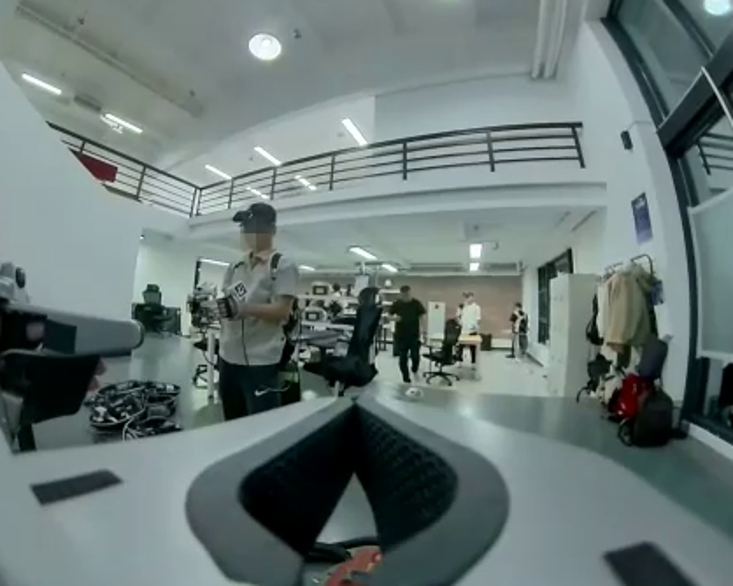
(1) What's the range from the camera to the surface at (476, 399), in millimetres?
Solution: It's about 3081 mm away.
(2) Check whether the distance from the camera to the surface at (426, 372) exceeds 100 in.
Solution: yes
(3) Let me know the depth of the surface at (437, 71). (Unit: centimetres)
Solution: That's 371.2 cm.
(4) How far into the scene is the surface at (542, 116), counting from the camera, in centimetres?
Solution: Around 317.3 cm.
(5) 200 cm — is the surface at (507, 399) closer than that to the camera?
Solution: no
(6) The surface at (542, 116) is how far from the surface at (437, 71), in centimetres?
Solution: Straight line: 201.6 cm.
